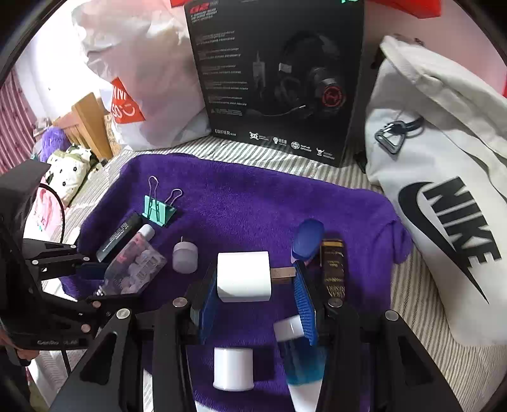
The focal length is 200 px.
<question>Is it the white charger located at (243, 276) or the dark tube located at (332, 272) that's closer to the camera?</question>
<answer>white charger</answer>
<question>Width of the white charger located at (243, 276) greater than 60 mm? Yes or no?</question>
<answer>no</answer>
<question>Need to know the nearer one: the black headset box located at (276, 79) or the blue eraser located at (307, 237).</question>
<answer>blue eraser</answer>
